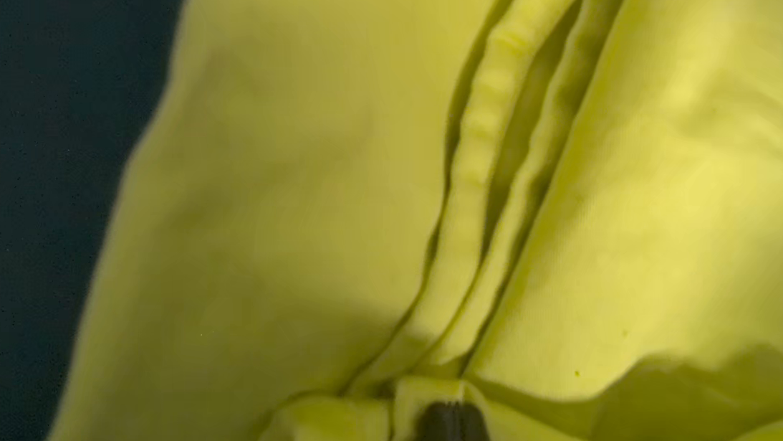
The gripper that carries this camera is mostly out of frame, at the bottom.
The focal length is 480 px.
(1) Find the gripper displacement, left-right and up-down in the camera view, that aligns it with the yellow fabric at column 701, row 163. [cm] No need to be exact.
Solution: 5 right; 4 up
(2) What's the remaining forward stroke to the yellow fabric at column 701, row 163, in cm? No need to be exact. Leave out the unit.
Solution: 3
